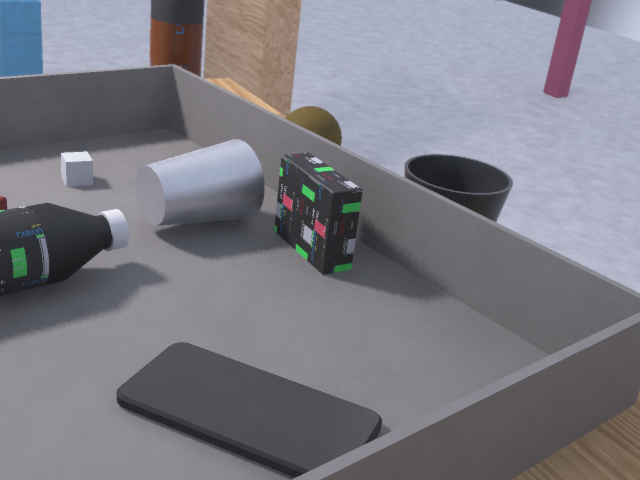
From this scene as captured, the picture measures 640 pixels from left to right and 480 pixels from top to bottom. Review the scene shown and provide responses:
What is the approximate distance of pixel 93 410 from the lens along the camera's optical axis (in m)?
0.47

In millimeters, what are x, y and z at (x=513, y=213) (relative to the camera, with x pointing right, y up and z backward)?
(590, 81, -2469)

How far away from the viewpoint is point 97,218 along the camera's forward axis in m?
0.60

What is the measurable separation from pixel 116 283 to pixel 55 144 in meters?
0.30

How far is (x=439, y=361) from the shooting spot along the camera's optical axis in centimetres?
55.4

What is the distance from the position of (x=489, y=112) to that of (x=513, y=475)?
10.372 feet

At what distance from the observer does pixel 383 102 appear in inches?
135.17

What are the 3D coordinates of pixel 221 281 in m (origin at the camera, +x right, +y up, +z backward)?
(-0.075, -0.032, -0.619)

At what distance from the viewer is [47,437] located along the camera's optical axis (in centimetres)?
44.2

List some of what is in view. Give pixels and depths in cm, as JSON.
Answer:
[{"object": "phone", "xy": [247, 409], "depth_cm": 47.0}, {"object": "block", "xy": [76, 169], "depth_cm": 74.4}]

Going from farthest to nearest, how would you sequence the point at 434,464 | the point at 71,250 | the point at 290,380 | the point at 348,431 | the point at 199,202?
the point at 199,202, the point at 71,250, the point at 290,380, the point at 348,431, the point at 434,464

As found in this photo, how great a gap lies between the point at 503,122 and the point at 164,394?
3.07 metres

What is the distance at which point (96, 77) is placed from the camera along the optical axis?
0.84 meters

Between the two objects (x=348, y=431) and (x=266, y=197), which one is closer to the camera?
(x=348, y=431)

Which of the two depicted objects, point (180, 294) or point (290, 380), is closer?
point (290, 380)

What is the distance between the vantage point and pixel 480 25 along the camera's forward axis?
17.838 ft

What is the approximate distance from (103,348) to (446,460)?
240 mm

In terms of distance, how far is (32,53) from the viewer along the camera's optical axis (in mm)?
1605
